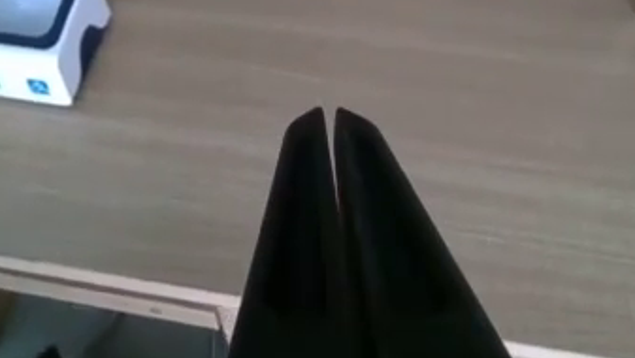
In this image, the depth of pixel 146,181 is roughly 0.470 m.
Pixel 536,236 has a depth from the camera of 0.471 m.
Between pixel 32,340 and pixel 485,46, the one more in the foreground is pixel 485,46.
Pixel 577,238 appears at a camera distance of 0.475 m.
The range from the camera to pixel 264,87 is 0.521 m.
The distance between the lens and pixel 613,266 is 0.467 m.
The direct distance between pixel 485,46 and pixel 264,87 works out to 0.200 m.
